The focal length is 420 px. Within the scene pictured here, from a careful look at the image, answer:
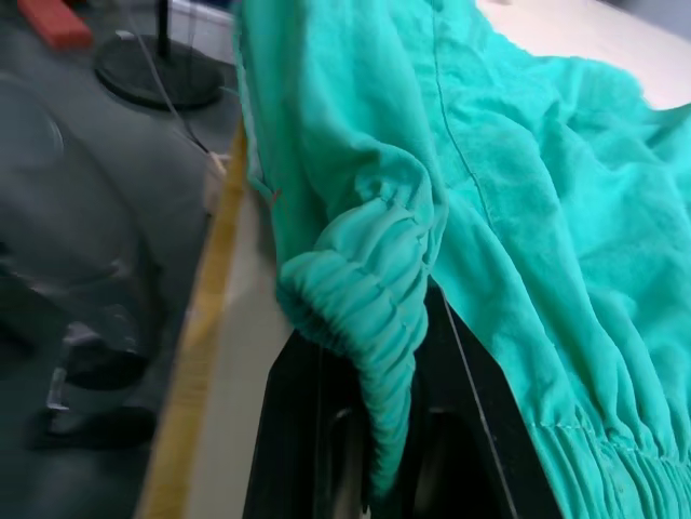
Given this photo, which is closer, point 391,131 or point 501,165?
point 391,131

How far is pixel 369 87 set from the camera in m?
0.088

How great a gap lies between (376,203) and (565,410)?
6.9 cm

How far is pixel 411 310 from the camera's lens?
62 millimetres

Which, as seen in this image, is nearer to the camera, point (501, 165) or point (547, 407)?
point (547, 407)

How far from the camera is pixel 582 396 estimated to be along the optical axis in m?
0.104

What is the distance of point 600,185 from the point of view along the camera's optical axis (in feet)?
0.530

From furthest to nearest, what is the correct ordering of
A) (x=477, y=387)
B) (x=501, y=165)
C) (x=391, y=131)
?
(x=501, y=165)
(x=391, y=131)
(x=477, y=387)

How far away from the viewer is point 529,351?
0.102 m

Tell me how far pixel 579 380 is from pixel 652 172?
0.118 m

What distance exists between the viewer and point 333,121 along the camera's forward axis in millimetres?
87

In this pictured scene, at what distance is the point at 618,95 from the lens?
9.30 inches

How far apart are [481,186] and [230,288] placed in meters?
0.083

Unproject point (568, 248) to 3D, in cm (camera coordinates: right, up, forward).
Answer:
(6.6, 0.2, 12.5)

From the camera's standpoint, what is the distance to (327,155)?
8.6 cm

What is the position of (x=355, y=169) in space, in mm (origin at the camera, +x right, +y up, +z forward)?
(2, 17, 82)

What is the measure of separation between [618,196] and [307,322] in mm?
153

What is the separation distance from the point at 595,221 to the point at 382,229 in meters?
0.120

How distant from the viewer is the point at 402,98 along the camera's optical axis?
0.298 feet

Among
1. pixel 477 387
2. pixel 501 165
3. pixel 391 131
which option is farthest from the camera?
pixel 501 165

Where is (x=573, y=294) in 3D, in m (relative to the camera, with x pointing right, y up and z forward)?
(0.063, -0.011, 0.117)

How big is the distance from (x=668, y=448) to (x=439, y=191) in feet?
0.281

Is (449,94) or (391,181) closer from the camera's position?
(391,181)
